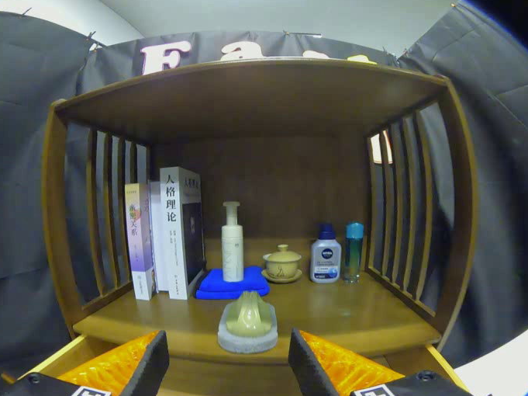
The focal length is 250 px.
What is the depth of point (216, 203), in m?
0.60
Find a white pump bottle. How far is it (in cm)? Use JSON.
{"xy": [231, 229], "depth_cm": 49.9}
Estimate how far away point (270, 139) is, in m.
0.56
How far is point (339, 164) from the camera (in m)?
0.54
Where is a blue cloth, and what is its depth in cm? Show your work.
Position in the image: (217, 289)
Edges: (199, 286), (265, 280)
Apparent size = √((265 − 199)² + (286 − 280)²) = 66 px
Real size ≈ 12.3 cm
Distance = focal length × real size ÷ apparent size = 250 × 12.3 ÷ 66 = 46.6 cm
